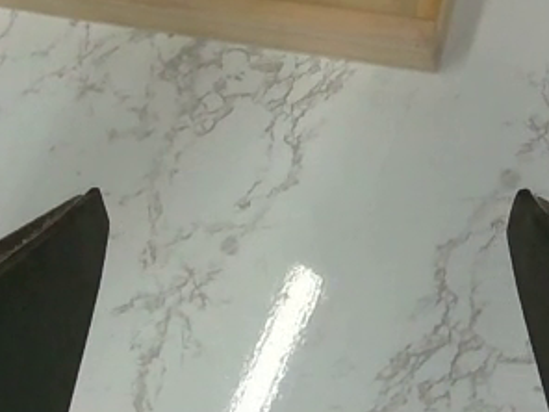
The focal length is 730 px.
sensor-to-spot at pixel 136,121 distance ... 56.1 cm.
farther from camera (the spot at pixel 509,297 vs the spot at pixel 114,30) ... The spot at pixel 114,30.
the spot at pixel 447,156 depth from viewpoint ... 48.1 cm.
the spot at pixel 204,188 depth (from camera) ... 53.0 cm.
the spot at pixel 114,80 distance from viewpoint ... 57.5 cm.
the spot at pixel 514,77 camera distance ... 47.8 cm.
